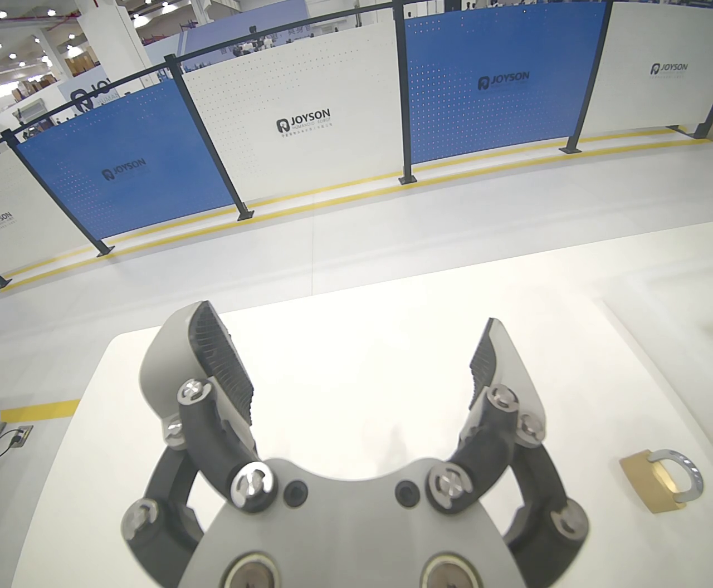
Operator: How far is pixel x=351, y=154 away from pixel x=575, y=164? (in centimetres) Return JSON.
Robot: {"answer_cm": 178.9}
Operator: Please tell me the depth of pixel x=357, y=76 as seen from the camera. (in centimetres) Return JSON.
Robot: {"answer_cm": 174.5}
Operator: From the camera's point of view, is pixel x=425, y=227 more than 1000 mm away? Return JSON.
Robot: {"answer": true}
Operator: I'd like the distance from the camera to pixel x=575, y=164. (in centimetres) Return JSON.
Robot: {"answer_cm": 200.6}
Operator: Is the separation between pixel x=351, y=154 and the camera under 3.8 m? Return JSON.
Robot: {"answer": true}
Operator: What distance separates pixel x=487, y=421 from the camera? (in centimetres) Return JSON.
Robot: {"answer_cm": 7.9}
